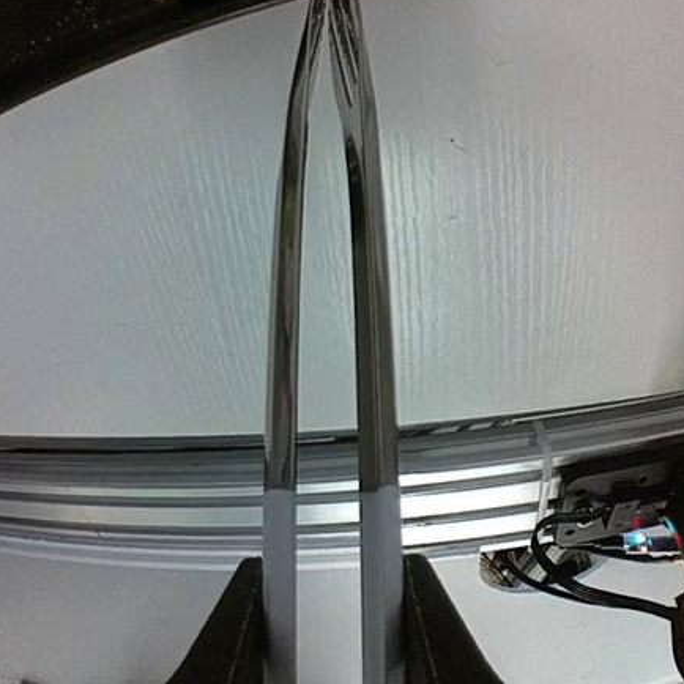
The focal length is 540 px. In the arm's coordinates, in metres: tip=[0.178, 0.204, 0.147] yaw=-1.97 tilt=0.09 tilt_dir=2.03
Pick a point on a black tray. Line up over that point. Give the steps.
Black tray: pixel (0, 13)
Going straight down, the gripper lands at: (353, 247)
Error right in the image ≈ -0.144 m
Error up in the image ≈ 0.112 m
Image right, in the arm's axes = (cos(yaw), sin(yaw)) = (cos(-1.97), sin(-1.97)) = (-0.389, -0.921)
Image up, in the arm's axes = (-sin(yaw), cos(yaw)) = (0.921, -0.389)
Move = error right · image right + error up · image up = -0.144 · (-0.389, -0.921) + 0.112 · (0.921, -0.389) = (0.159, 0.089) m
Goal = tip + move = (0.178, 0.204) + (0.159, 0.089) = (0.337, 0.293) m
Length of the move = √(0.159² + 0.089²) = 0.182 m
Already lined up (within 0.02 m)? 0.182 ≥ 0.02, so no
